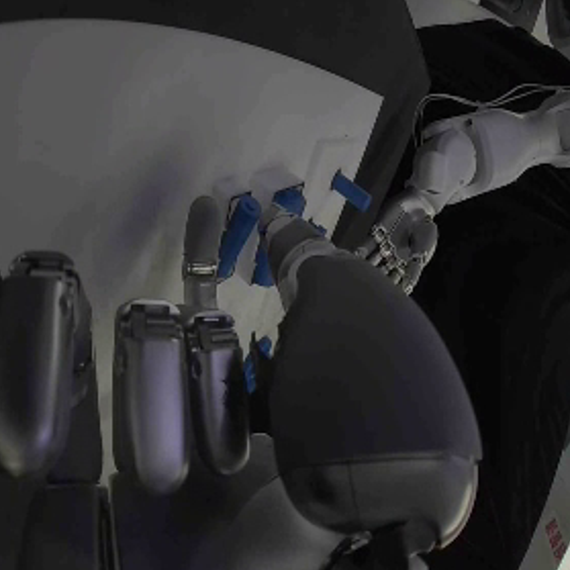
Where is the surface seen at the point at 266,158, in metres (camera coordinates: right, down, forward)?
(-0.012, -0.071, 0.185)

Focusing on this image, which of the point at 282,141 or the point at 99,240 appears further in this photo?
the point at 282,141

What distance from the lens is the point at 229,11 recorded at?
10.3 cm

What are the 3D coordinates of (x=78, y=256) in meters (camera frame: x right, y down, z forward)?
(-0.089, -0.010, 0.098)

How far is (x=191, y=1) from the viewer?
3.35 inches

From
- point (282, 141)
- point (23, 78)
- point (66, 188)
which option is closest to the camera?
point (23, 78)

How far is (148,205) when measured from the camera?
0.403 ft

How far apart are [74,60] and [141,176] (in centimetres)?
5.4

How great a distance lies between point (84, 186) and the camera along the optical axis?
0.289 ft

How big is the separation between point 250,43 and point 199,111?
0.042m

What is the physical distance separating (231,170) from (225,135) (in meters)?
0.021

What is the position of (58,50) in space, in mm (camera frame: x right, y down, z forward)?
(-69, -60, 55)

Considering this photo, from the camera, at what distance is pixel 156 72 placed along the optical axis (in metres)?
0.091

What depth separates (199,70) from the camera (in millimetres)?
108

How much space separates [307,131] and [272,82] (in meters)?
0.065

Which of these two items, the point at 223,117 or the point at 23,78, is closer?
the point at 23,78

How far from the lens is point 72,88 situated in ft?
0.216

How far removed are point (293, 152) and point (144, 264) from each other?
135 mm

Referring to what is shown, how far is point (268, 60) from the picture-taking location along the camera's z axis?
0.462 ft

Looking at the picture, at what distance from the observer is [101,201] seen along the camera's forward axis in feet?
0.322

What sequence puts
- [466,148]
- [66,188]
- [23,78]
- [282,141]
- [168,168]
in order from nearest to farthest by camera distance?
1. [23,78]
2. [66,188]
3. [168,168]
4. [282,141]
5. [466,148]

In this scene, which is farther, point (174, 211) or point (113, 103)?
point (174, 211)

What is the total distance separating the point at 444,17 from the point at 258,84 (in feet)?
5.213
